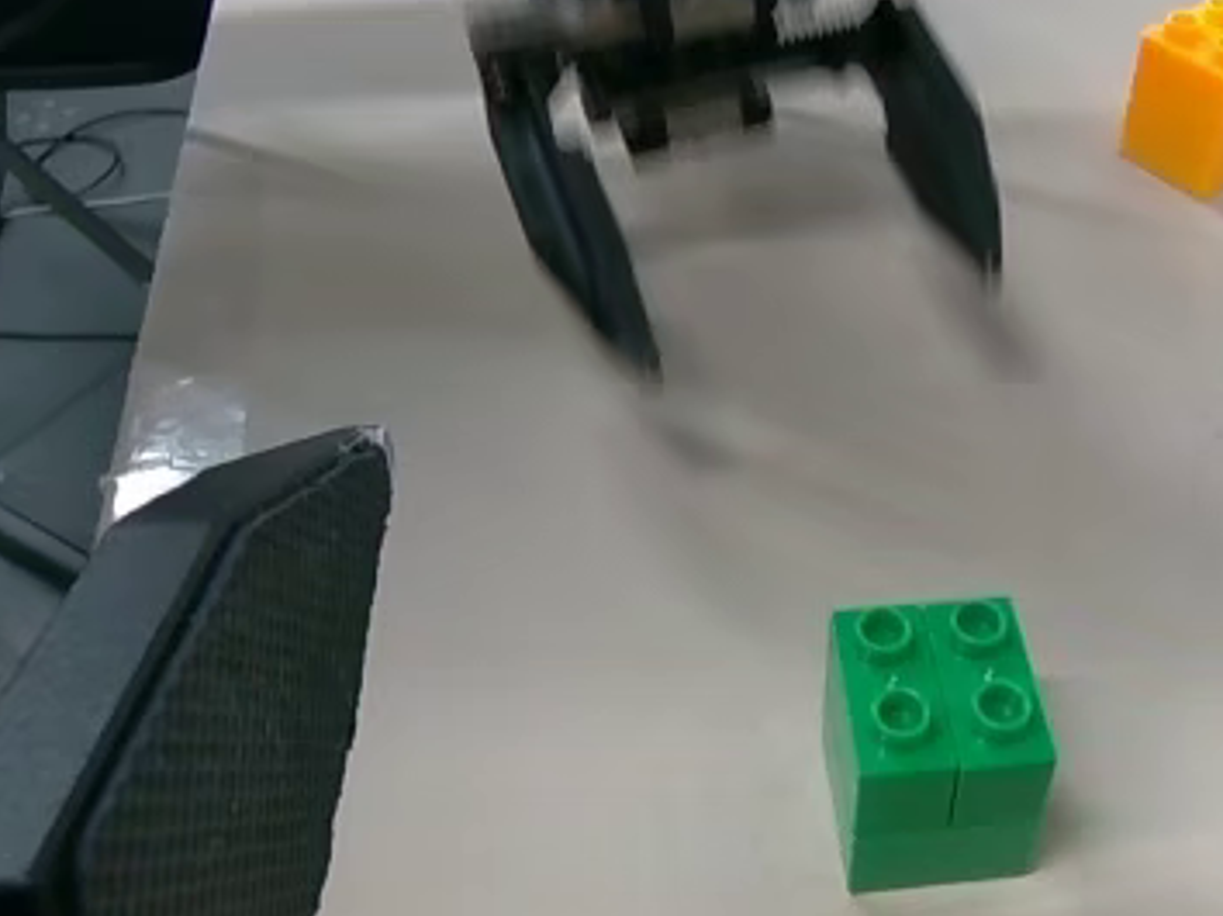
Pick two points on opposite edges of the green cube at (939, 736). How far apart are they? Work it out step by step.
Actual size ≈ 4.8 cm
Endpoints: (926, 602), (955, 884)
Apparent size = sqrt((955 - 926)^2 + (884 - 602)^2) = 283 px
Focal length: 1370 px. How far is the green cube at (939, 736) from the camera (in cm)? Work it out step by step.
Distance from the camera = focal length * actual size / apparent size = 1370 * 4.8 / 283 = 23.2 cm
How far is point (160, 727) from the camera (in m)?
0.064
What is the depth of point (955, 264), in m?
0.345
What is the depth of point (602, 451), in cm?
30.2
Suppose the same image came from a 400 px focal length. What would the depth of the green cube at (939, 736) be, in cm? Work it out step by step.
Distance from the camera = focal length * actual size / apparent size = 400 * 4.8 / 283 = 6.8 cm
